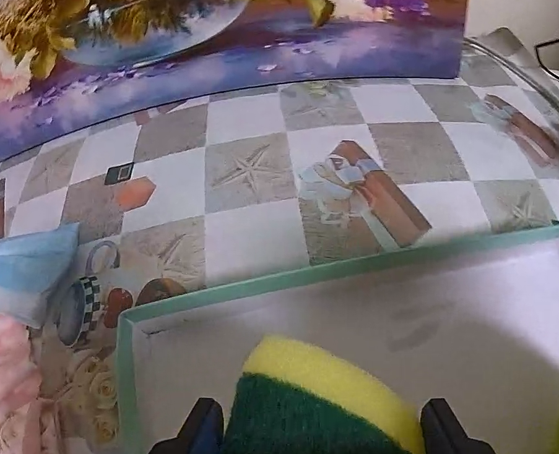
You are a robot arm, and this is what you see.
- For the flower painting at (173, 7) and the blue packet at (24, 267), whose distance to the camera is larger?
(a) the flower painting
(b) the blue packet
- a
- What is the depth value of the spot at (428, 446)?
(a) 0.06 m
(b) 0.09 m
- b
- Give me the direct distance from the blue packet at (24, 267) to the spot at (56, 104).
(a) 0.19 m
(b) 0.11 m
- a
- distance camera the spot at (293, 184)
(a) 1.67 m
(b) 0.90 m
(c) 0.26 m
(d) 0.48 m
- c
